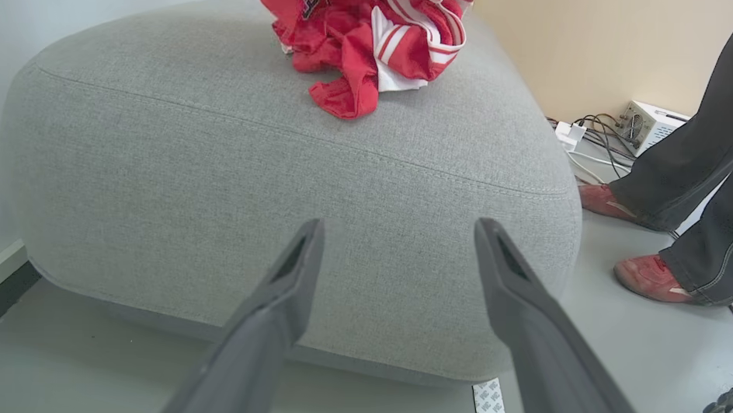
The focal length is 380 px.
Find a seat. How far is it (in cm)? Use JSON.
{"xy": [248, 141], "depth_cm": 30.4}
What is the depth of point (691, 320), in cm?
71.9
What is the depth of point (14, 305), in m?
0.42
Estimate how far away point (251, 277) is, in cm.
33.9
